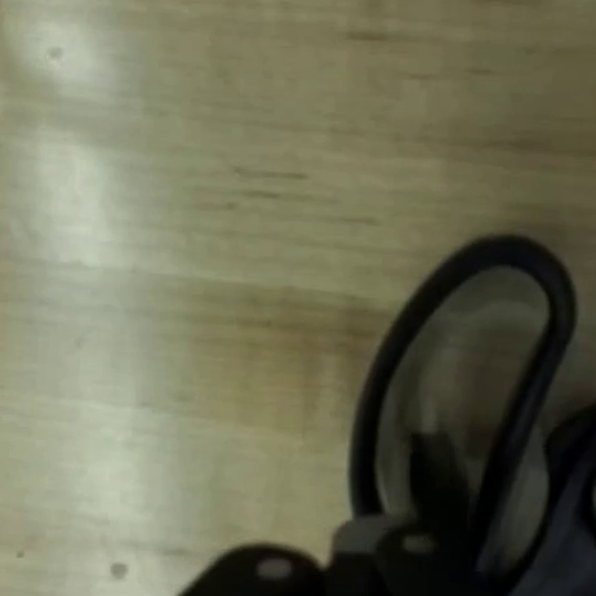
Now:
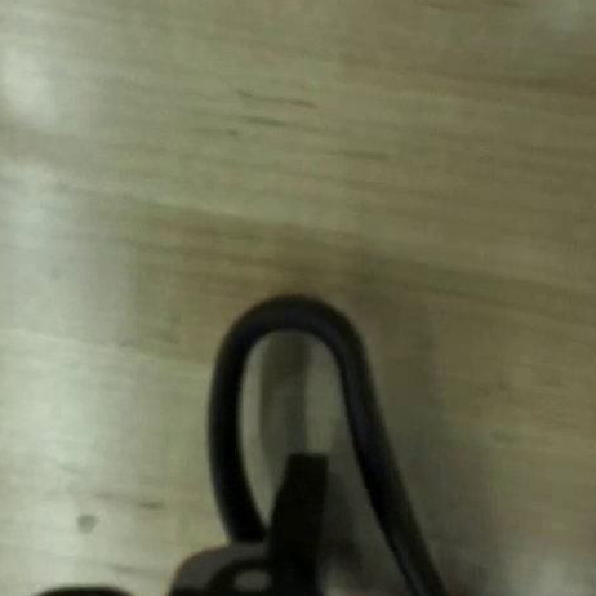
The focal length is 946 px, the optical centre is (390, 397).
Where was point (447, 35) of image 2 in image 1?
[425, 104]
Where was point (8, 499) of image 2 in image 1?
[45, 552]
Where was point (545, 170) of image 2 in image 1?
[525, 226]
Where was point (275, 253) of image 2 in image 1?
[276, 315]
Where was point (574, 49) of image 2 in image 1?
[547, 111]
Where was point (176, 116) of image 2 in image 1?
[177, 193]
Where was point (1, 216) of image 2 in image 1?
[23, 293]
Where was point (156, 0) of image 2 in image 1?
[152, 87]
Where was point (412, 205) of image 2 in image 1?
[402, 265]
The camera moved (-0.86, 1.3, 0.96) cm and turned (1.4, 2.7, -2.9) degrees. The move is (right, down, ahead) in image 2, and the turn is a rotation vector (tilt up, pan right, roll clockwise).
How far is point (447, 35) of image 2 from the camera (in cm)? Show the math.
Match in image 1: (425, 104)
Lens distortion: small
With the camera's turn undone = (425, 104) rotated by (-1.4, -2.7, 2.9) degrees = (394, 130)
Shift in y = 130 − 35 = 95 px
Pixels from centre = 130 − 397 = -267 px
Depth = (focal length × move down − pixels from centre × move ahead) / shift = (946 × 1.3 − (-267) × 0.96) / 95 = (1229.8 − (-256.32)) / 95 = 1486.12 / 95 = 15.6 cm
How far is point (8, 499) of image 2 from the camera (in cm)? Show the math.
Match in image 1: (45, 552)
Lens distortion: small
With the camera's turn undone = (45, 552) rotated by (-1.4, -2.7, 2.9) degrees = (-16, 560)
Shift in y = 560 − 499 = 61 px
Pixels from centre = 560 − 397 = 163 px
Depth = (focal length × move down − pixels from centre × move ahead) / shift = (946 × 1.3 − 163 × 0.96) / 61 = (1229.8 − 156.48) / 61 = 1073.32 / 61 = 17.6 cm
